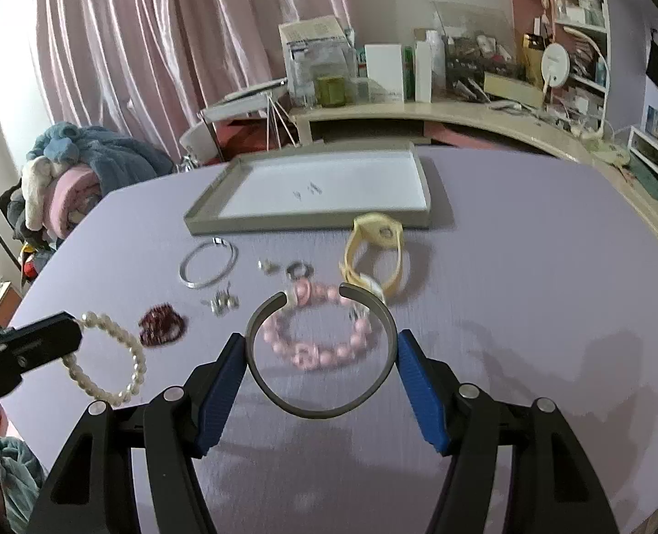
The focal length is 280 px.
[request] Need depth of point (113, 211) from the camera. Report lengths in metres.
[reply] The depth is 0.477m.
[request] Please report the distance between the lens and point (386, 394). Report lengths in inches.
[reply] That's 7.0in.
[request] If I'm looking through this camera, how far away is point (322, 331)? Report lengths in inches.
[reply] Roughly 8.7in from the viewpoint.
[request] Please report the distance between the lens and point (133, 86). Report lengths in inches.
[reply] It's about 32.6in away.
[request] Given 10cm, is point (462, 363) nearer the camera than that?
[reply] no
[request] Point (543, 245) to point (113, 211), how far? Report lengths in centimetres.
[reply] approx 75.1cm
